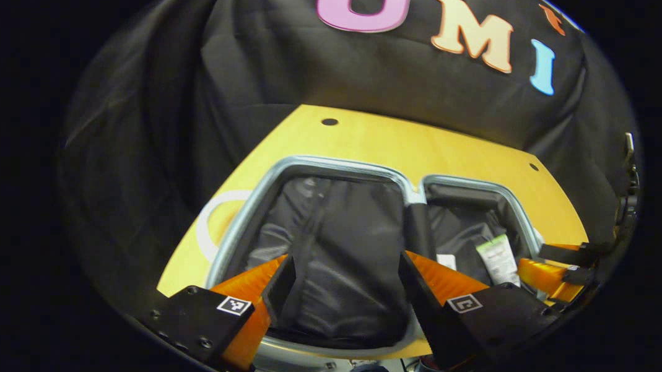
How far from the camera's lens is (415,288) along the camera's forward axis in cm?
9.5

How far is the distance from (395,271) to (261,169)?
33.7 cm

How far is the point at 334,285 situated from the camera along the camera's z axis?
186 millimetres

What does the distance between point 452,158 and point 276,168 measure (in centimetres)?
47.3

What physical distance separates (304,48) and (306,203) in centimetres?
56.8

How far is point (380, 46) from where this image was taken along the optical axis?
0.445 m

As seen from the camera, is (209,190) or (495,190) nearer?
(495,190)

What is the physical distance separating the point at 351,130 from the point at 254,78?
42.7cm

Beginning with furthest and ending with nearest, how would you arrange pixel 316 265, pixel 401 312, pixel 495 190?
pixel 495 190, pixel 316 265, pixel 401 312

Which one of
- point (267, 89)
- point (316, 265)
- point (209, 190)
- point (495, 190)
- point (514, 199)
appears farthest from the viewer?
point (209, 190)

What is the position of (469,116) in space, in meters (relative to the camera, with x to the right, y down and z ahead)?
(0.507, -0.288, 0.554)

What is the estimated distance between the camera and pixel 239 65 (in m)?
0.530

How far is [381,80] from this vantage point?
21.37 inches

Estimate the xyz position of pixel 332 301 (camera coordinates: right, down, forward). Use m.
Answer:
(-0.001, 0.137, 0.174)

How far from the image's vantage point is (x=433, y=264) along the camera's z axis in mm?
110

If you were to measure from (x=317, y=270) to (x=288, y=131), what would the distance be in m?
0.452

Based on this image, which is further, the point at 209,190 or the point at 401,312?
the point at 209,190

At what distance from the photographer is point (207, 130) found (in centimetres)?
63.5

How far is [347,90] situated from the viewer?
59.9 centimetres

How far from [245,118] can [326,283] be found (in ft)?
2.410

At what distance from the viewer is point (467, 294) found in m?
0.068

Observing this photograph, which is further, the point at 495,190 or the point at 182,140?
the point at 182,140

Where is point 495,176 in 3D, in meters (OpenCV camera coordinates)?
(0.486, -0.025, 0.438)
